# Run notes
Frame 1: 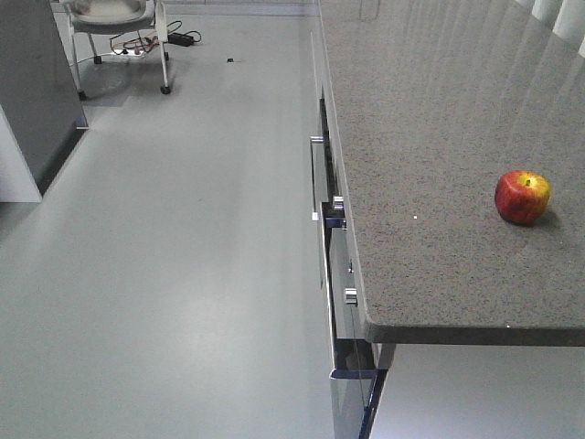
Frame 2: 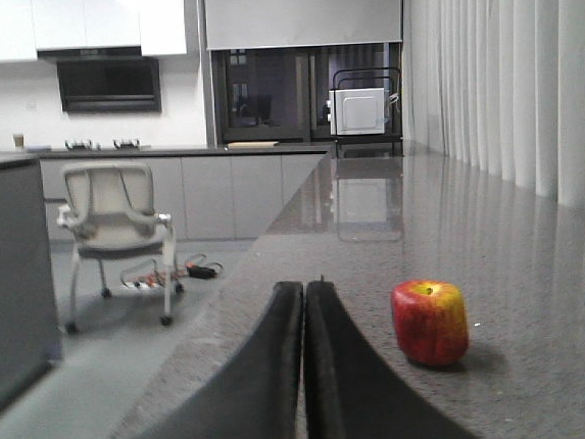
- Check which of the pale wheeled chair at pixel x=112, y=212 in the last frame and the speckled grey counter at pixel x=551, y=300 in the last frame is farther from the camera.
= pale wheeled chair
